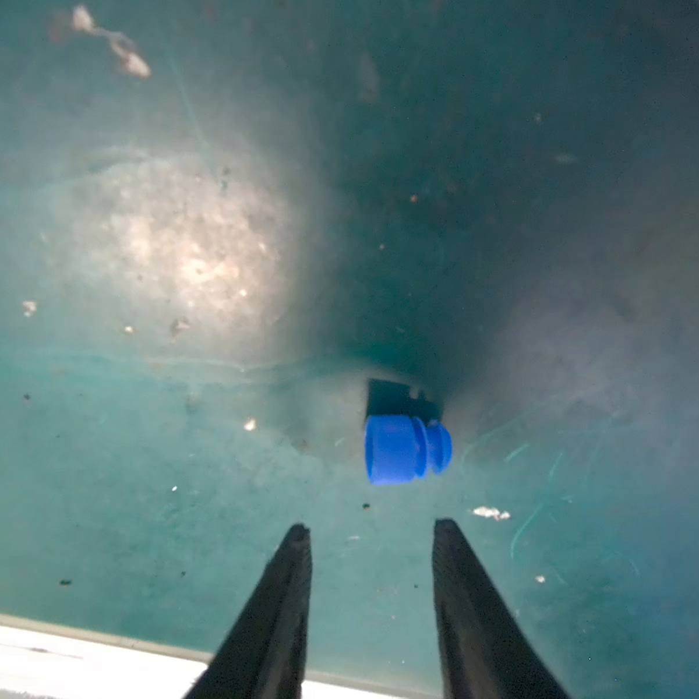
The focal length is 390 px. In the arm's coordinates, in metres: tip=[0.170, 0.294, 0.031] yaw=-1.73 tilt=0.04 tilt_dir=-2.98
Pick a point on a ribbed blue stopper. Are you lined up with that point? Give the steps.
Ribbed blue stopper: pixel (406, 451)
Going straight down, the gripper lands at: (364, 476)
Gap right in the image ≈ 0.010 m
Gap up in the image ≈ 0.022 m
Image right, in the arm's axes = (cos(yaw), sin(yaw)) = (cos(-1.73), sin(-1.73)) = (-0.159, -0.987)
Image up, in the arm's axes = (-sin(yaw), cos(yaw)) = (0.987, -0.159)
Move = gap right * image right + gap up * image up = 0.010 * (-0.159, -0.987) + 0.022 * (0.987, -0.159) = (0.020, -0.013) m
Target = tip + move = (0.170, 0.294) + (0.020, -0.013) = (0.190, 0.281) m
Distance to move = sqrt(0.020^2 + (-0.013)^2) = 0.024 m
Lined up (within 0.02 m)? 0.024 >= 0.02, so no
